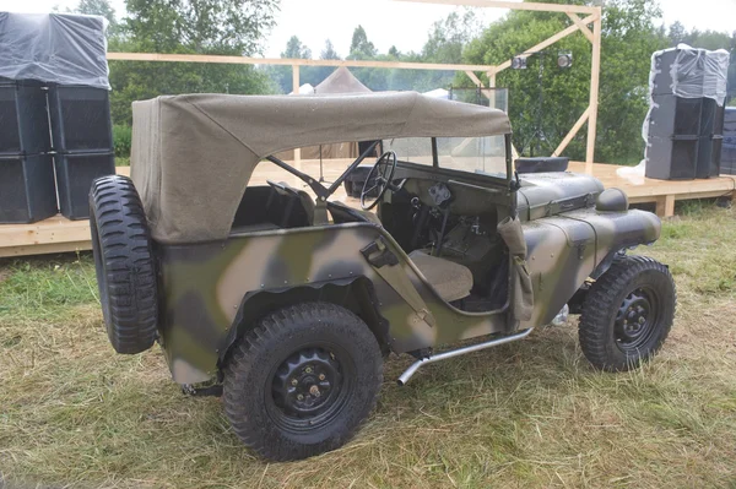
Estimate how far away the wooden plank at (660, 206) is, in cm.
884.4
